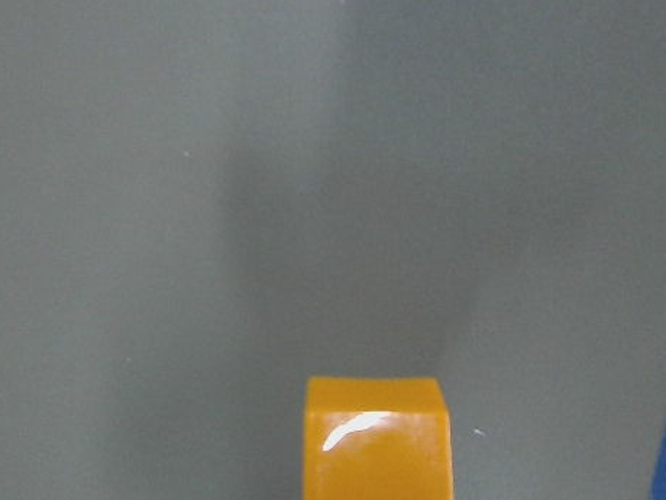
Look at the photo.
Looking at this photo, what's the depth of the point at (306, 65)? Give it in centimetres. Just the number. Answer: 23.0
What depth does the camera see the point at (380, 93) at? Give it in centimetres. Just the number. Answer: 22.9
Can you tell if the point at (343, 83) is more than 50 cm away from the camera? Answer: No
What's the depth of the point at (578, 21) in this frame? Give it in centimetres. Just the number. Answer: 22.1
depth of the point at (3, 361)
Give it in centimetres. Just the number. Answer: 25.1
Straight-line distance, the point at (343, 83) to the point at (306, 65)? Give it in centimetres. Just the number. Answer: 1.4
